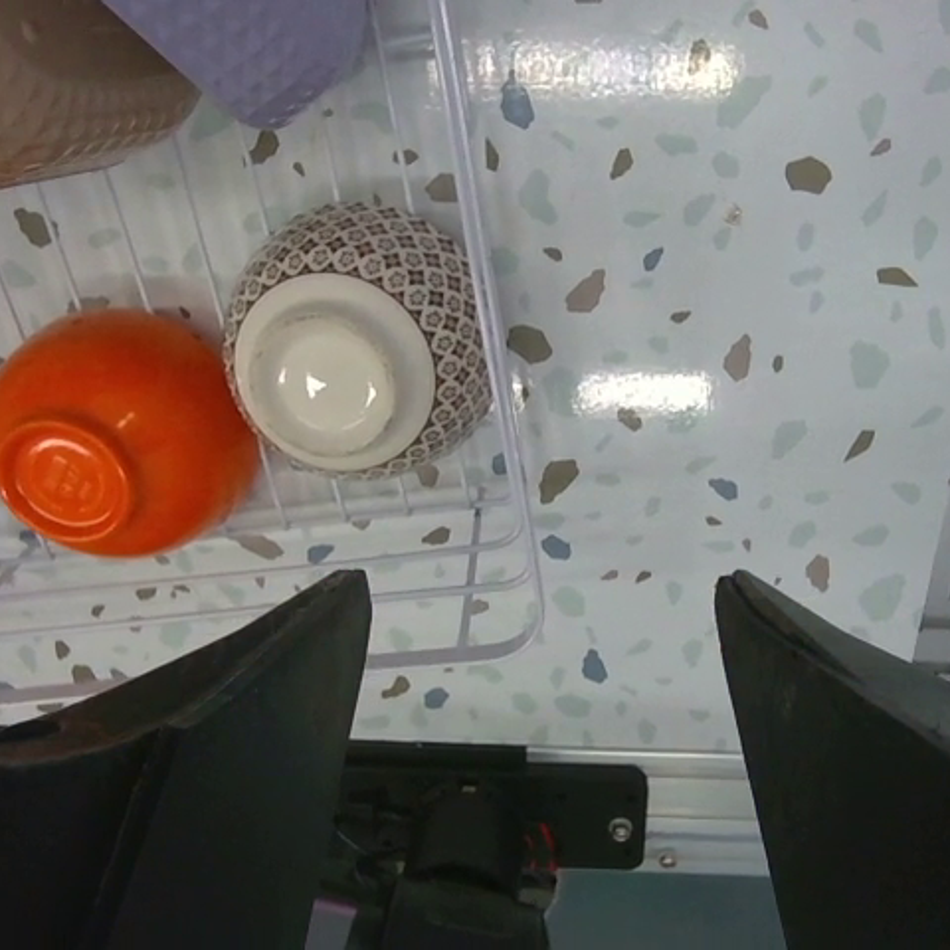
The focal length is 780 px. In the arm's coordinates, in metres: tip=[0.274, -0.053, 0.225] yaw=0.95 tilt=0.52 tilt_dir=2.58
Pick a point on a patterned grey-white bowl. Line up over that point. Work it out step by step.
Patterned grey-white bowl: at (386, 248)
Spot straight below the gripper: (561, 359)
Error right in the picture ≈ -0.062 m
Error up in the picture ≈ 0.052 m
Picture right, in the arm's axes = (cos(yaw), sin(yaw)) = (cos(0.95), sin(0.95)) = (0.582, 0.813)
Picture up, in the arm's axes = (-sin(yaw), cos(yaw)) = (-0.813, 0.582)
Move = error right × picture right + error up × picture up = -0.062 × (0.582, 0.813) + 0.052 × (-0.813, 0.582) = (-0.078, -0.020) m
Target = tip + move = (0.274, -0.053) + (-0.078, -0.020) = (0.196, -0.073) m
Distance to move = √((-0.078)² + (-0.020)²) = 0.081 m
Already lined up (within 0.02 m)? 0.081 ≥ 0.02, so no
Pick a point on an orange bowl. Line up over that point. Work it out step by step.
Orange bowl: at (119, 446)
Spot straight below the gripper: (561, 359)
Error right in the picture ≈ -0.165 m
Error up in the picture ≈ -0.018 m
Picture right, in the arm's axes = (cos(yaw), sin(yaw)) = (cos(0.95), sin(0.95)) = (0.582, 0.813)
Picture up, in the arm's axes = (-sin(yaw), cos(yaw)) = (-0.813, 0.582)
Move = error right × picture right + error up × picture up = -0.165 × (0.582, 0.813) + (-0.018) × (-0.813, 0.582) = (-0.081, -0.145) m
Target = tip + move = (0.274, -0.053) + (-0.081, -0.145) = (0.193, -0.198) m
Distance to move = √((-0.081)² + (-0.145)²) = 0.166 m
Already lined up (within 0.02 m)? 0.166 ≥ 0.02, so no
